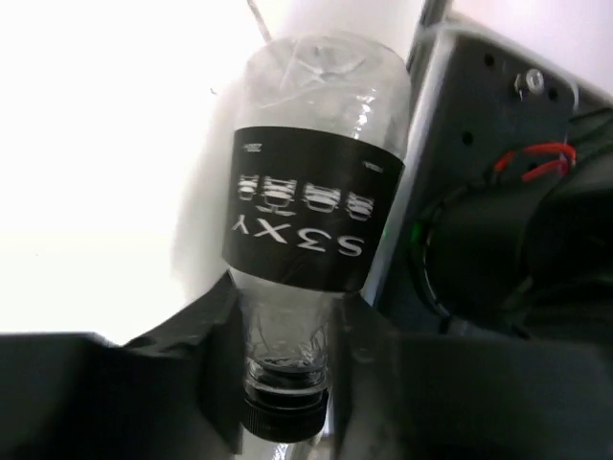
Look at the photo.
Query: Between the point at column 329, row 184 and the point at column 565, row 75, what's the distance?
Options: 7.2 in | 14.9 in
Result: 7.2 in
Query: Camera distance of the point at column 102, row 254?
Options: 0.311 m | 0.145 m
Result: 0.145 m
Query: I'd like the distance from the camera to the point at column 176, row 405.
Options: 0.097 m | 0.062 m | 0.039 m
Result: 0.062 m
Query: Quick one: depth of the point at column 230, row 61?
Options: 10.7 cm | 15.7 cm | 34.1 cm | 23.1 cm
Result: 15.7 cm
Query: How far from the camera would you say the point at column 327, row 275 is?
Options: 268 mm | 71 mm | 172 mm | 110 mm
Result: 110 mm
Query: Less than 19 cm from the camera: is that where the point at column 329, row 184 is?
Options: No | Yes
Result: Yes
